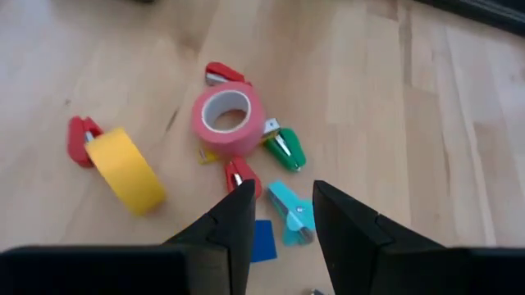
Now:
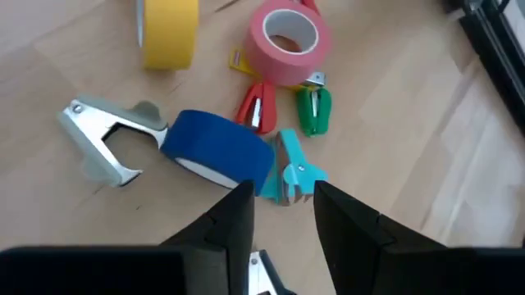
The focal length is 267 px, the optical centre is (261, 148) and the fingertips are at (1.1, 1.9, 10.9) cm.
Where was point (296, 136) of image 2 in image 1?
[283, 184]
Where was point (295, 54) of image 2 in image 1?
[239, 127]
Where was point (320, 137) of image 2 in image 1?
[305, 166]
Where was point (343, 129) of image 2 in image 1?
[321, 144]
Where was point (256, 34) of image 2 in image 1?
[202, 132]
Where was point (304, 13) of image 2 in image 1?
[229, 88]
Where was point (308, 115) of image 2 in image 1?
[284, 157]
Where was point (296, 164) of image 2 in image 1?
[294, 208]
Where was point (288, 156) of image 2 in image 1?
[284, 206]
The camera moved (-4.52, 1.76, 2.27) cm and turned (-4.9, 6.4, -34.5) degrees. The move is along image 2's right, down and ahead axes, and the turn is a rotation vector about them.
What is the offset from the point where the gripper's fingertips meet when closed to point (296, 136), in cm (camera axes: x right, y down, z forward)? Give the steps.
In image 1: (283, 184)
Lens distortion: small
With the camera's turn undone = (283, 184) rotated by (4.9, -6.4, 34.5) degrees = (237, 160)
Shift in x = 237 − 296 = -59 px
Pixels from centre = 237 − 261 = -24 px
Depth = (focal length × move right − pixels from centre × move ahead) / shift = (267 × (-4.52) − (-24) × 2.27) / (-59) = (-1206.84 − (-54.48)) / (-59) = -1152.36 / (-59) = 19.5 cm
Right of the camera = (x − centre x) × depth / focal length = (296 − 261) × 19.5 / 267 = 2.6 cm
Down from the camera = (y − centre y) × depth / focal length = (136 − 148) × 19.5 / 267 = -0.9 cm
From the fingertips = (right, down, depth) − fingertips = (2.6, -0.9, 19.5) − (1.1, 1.9, 10.9) = (1.5, -2.8, 8.6) cm
If I closed now, would that point be between the fingertips? no
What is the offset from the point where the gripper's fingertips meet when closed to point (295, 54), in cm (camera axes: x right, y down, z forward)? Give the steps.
In image 1: (239, 127)
Lens distortion: small
With the camera's turn undone = (239, 127) rotated by (4.9, -6.4, 34.5) degrees = (233, 87)
Shift in x = 233 − 295 = -62 px
Pixels from centre = 233 − 261 = -28 px
Depth = (focal length × move right − pixels from centre × move ahead) / shift = (267 × (-4.52) − (-28) × 2.27) / (-62) = (-1206.84 − (-63.56)) / (-62) = -1143.28 / (-62) = 18.4 cm
Right of the camera = (x − centre x) × depth / focal length = (295 − 261) × 18.4 / 267 = 2.3 cm
Down from the camera = (y − centre y) × depth / focal length = (54 − 148) × 18.4 / 267 = -6.5 cm
From the fingertips = (right, down, depth) − fingertips = (2.3, -6.5, 18.4) − (1.1, 1.9, 10.9) = (1.2, -8.4, 7.5) cm
If I closed now, would that point be between the fingertips? no
